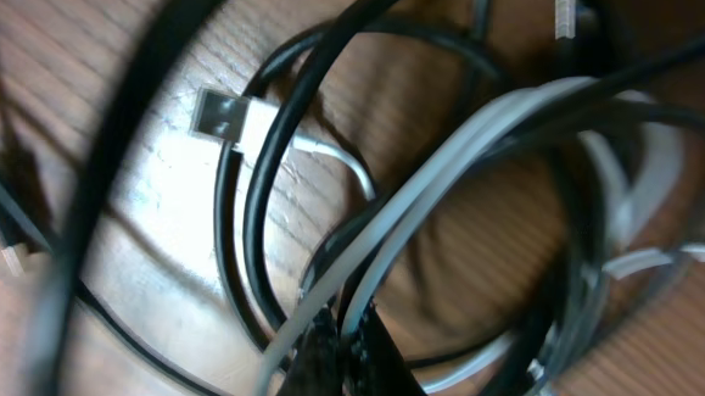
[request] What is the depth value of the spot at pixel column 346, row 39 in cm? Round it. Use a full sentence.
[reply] The camera's distance to the spot at pixel column 346, row 39 comes out to 11 cm.
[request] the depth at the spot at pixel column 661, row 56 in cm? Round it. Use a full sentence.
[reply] The spot at pixel column 661, row 56 lies at roughly 11 cm from the camera.
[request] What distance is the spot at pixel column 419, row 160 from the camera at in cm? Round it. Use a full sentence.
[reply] In this image, the depth of the spot at pixel column 419, row 160 is roughly 12 cm.
